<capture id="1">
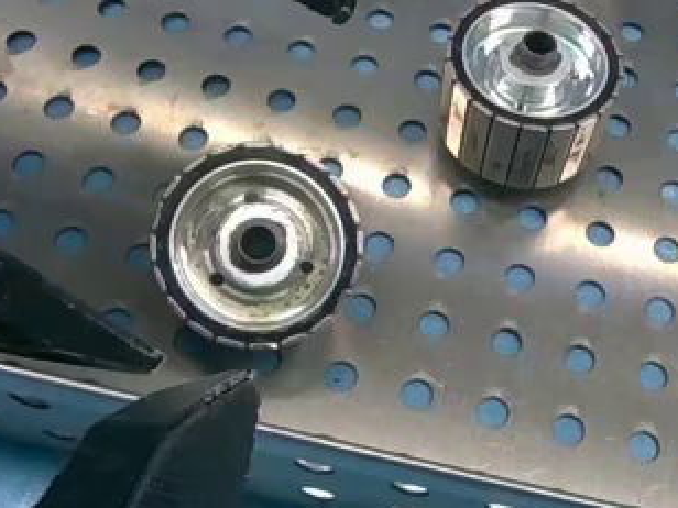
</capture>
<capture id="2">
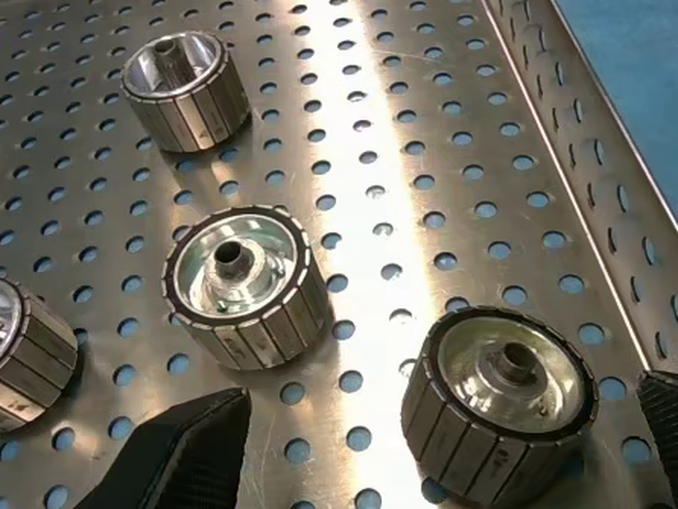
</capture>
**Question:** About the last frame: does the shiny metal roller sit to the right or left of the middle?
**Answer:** left

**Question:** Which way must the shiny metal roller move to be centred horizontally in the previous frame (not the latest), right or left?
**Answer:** left

